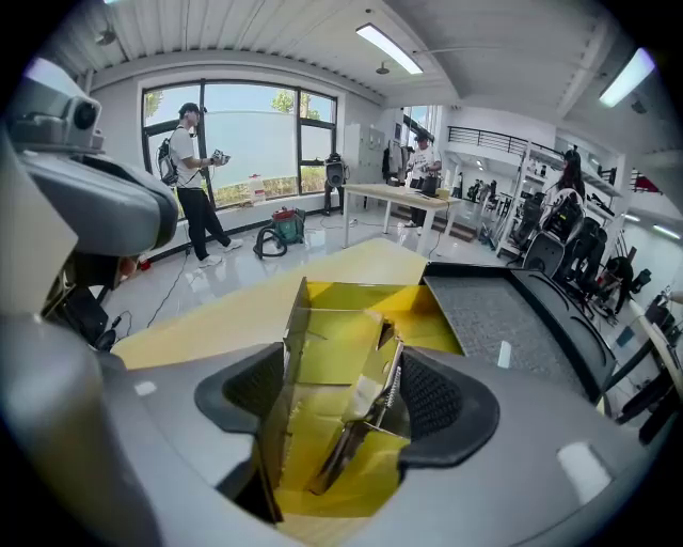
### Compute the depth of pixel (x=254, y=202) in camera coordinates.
Pixel (x=254, y=202) sits about 7430 millimeters away.

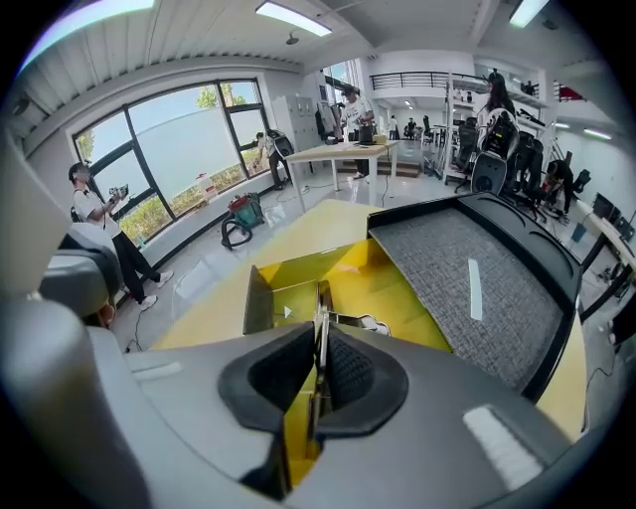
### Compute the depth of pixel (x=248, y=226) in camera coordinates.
Pixel (x=248, y=226) sits about 5657 millimeters away.

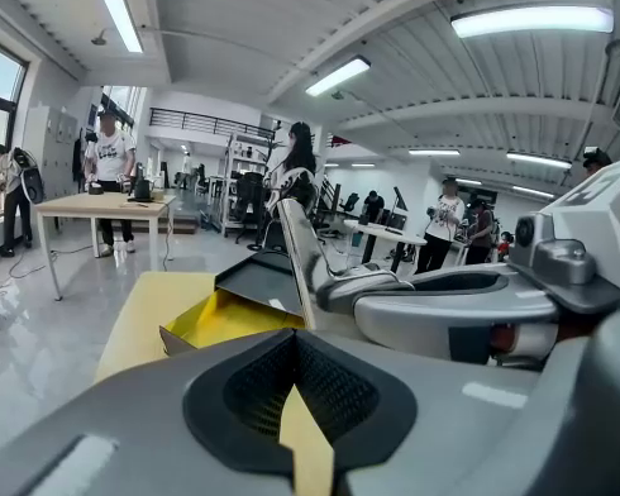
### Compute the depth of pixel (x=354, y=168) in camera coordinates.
Pixel (x=354, y=168) sits about 15408 millimeters away.

